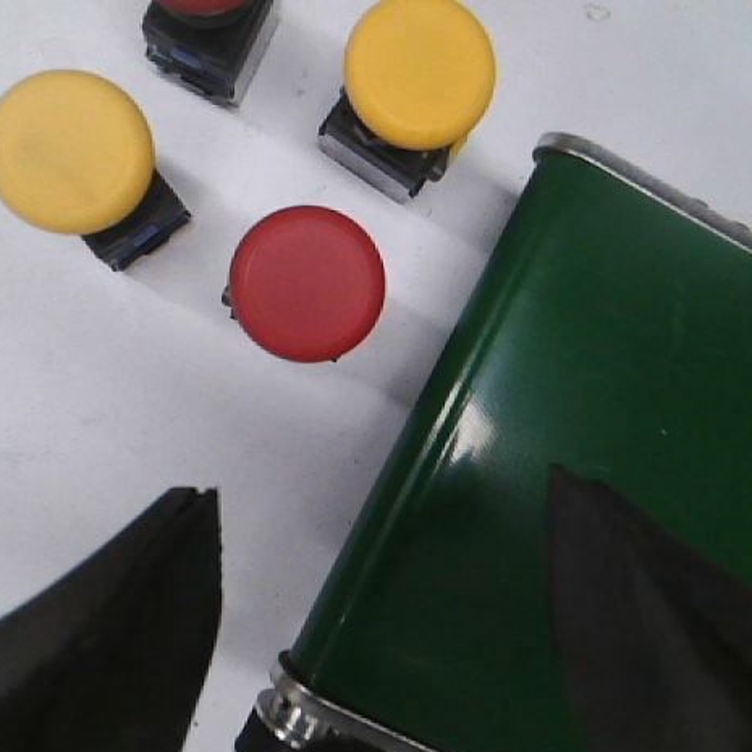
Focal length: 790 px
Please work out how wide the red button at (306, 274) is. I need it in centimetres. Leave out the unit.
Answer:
3.7
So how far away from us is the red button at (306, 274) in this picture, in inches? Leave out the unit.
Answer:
7.6
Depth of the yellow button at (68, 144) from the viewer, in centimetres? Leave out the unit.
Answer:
18.7
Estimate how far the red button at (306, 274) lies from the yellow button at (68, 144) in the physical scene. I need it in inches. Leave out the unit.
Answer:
2.5
